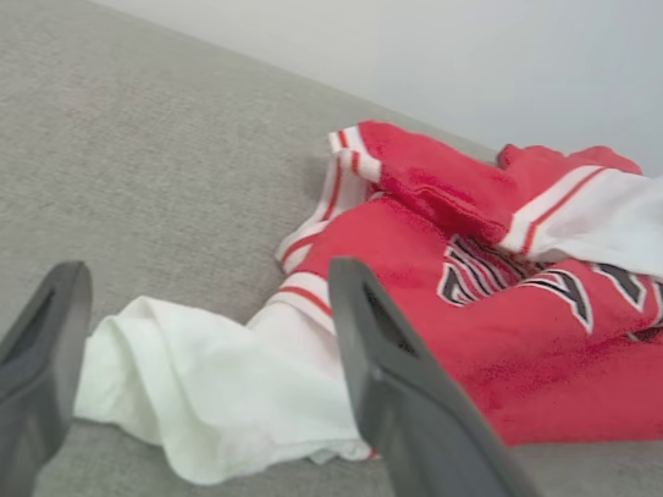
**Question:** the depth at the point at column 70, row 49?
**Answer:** Maybe 34.3 cm.

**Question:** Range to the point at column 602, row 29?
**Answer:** I'd say 55.1 cm.

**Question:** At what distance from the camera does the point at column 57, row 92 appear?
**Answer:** Estimated at 30.3 cm.

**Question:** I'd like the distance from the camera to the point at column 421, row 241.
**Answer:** It's 27.5 cm away.

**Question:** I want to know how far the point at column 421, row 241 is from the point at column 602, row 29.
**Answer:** Roughly 38.7 cm.

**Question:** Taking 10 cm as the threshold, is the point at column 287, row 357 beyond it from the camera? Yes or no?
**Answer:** Yes

